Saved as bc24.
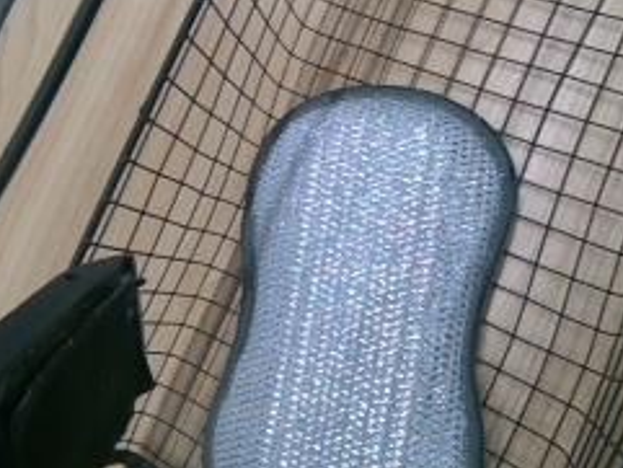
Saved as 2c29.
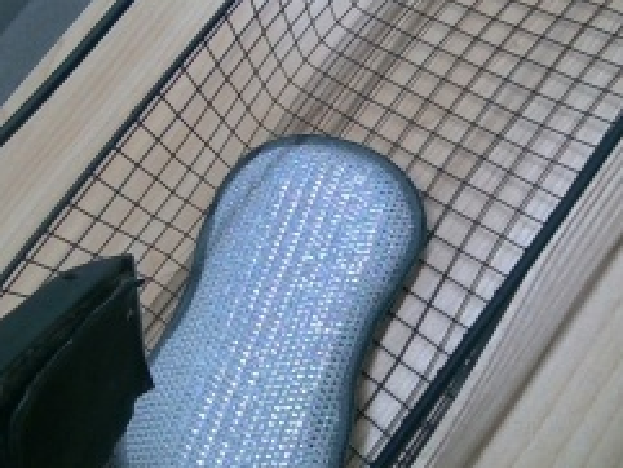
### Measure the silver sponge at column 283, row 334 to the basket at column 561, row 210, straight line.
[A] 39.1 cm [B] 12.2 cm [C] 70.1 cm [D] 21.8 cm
B

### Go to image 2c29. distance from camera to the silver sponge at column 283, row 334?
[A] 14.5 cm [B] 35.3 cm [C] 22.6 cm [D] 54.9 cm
C

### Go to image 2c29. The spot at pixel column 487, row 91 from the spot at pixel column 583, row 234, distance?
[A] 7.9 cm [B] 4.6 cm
A

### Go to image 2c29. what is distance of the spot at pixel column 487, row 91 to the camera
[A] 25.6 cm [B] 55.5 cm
A

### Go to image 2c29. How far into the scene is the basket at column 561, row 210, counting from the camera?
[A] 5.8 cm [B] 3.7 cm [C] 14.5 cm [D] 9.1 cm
C

